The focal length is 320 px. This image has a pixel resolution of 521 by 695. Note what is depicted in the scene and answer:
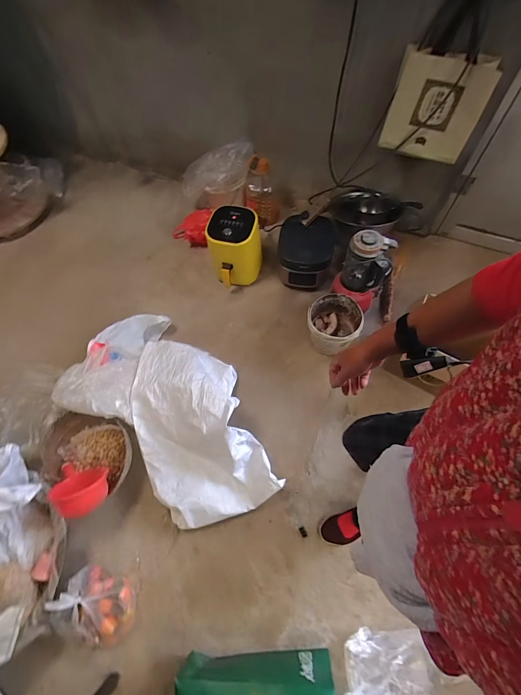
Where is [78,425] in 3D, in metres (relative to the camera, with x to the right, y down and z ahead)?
(-0.702, 0.300, 1.252)

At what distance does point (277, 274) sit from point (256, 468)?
901 millimetres

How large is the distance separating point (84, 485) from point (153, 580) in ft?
1.32

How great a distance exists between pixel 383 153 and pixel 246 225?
23.73 inches

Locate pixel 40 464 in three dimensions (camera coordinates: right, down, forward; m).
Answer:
(-0.811, 0.429, 1.194)

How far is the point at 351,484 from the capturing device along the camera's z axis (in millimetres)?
1182

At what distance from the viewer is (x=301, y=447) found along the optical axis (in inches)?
49.85

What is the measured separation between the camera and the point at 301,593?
3.489ft

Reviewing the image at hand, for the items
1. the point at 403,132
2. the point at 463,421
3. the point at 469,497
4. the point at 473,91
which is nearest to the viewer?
the point at 469,497

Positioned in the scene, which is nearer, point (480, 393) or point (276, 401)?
point (480, 393)

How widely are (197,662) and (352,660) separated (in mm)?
452

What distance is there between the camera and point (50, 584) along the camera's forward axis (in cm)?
99.2

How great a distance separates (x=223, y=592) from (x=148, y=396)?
713 mm

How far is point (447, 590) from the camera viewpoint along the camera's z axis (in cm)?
23.6

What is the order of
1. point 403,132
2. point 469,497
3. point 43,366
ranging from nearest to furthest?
point 469,497 → point 403,132 → point 43,366

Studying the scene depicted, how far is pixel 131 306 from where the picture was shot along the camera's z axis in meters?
1.55

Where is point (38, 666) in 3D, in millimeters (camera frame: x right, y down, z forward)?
(-709, 1019, 1036)

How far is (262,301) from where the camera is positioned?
158.5cm

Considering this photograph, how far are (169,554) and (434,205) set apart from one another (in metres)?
1.74

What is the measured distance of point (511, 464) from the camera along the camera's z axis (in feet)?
0.66

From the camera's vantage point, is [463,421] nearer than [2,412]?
Yes

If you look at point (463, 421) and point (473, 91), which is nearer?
point (463, 421)

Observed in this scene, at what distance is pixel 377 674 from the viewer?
0.93 m
